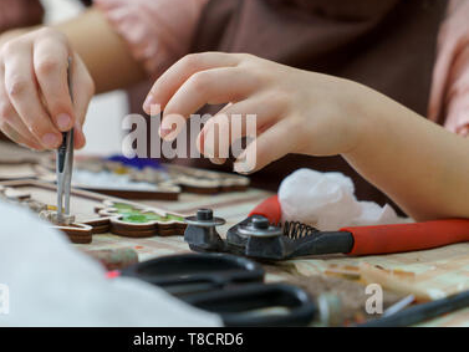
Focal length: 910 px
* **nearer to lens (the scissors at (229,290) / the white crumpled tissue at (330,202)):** scissors
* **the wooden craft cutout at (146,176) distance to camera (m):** 0.710
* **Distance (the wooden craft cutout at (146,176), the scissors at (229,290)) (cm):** 29.2
